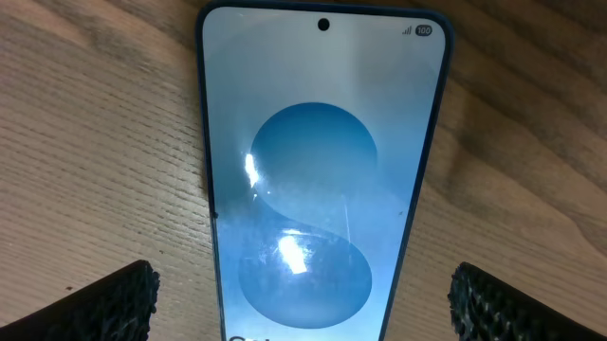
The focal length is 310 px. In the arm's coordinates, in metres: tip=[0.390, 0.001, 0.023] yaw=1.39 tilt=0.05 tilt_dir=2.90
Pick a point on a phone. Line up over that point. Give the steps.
Phone: pixel (323, 74)
Going straight down, the gripper lands at: (303, 234)
Error right in the image ≈ 0.005 m
Error up in the image ≈ 0.059 m
Image right, in the arm's axes = (cos(yaw), sin(yaw)) = (cos(1.39), sin(1.39)) = (0.180, 0.984)
Image up, in the arm's axes = (-sin(yaw), cos(yaw)) = (-0.984, 0.180)
Move = error right · image right + error up · image up = 0.005 · (0.180, 0.984) + 0.059 · (-0.984, 0.180) = (-0.057, 0.016) m
Goal = tip + move = (0.390, 0.001) + (-0.057, 0.016) = (0.333, 0.017) m
Distance to move = √((-0.057)² + 0.016²) = 0.059 m
Lined up to begin with (within 0.02 m)? 0.059 ≥ 0.02, so no
